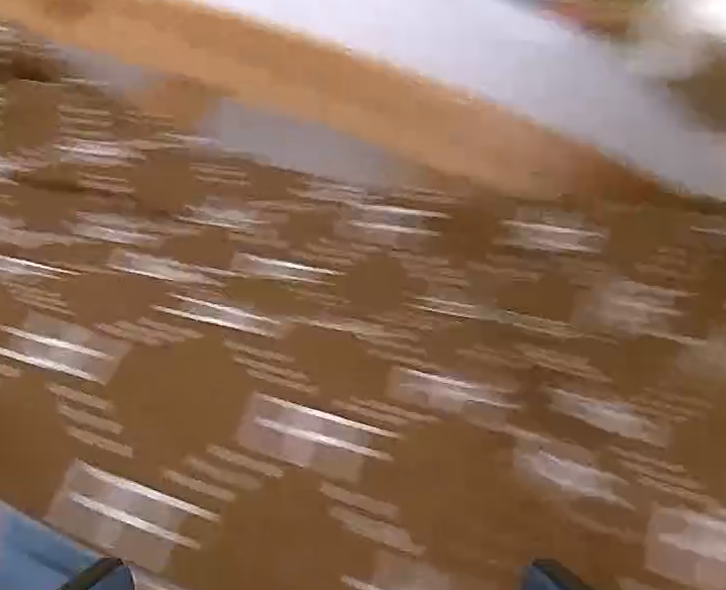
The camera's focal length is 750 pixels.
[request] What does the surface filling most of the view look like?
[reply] It is a brown surface with a repeating pattern of pale patches and short stripes.
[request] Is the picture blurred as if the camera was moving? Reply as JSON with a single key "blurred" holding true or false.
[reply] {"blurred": true}
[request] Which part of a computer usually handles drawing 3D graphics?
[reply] The graphics card (GPU)
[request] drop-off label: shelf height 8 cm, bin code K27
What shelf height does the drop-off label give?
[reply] 8 cm
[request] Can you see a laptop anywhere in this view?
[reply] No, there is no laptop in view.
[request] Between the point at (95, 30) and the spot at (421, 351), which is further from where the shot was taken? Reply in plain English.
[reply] The point at (95, 30), it's more distant.
